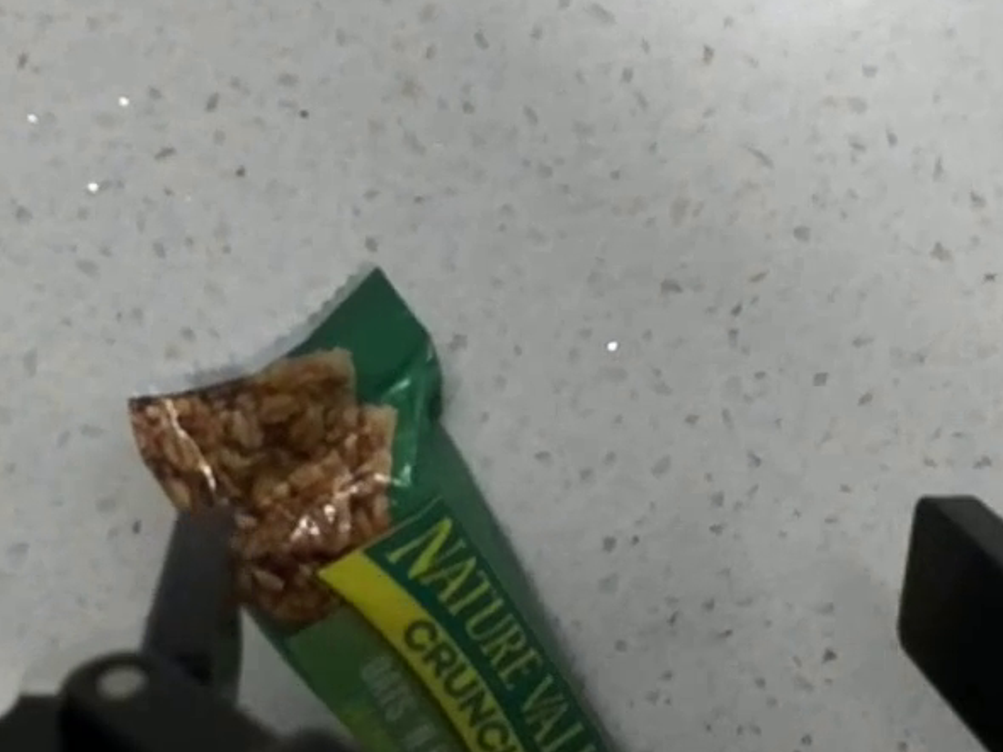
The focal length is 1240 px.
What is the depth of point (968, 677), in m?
0.14
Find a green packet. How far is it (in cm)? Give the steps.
Pixel: (383, 584)
Edge pixels: (290, 661), (507, 544)
Span in the image = sqrt((507 - 290)^2 + (661 - 544)^2) = 247 px
Physical span: about 4.0 cm
Depth = focal length * physical span / span in the image = 1240 * 4.0 / 247 = 20.1 cm
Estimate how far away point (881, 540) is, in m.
0.22
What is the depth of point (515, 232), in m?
0.21
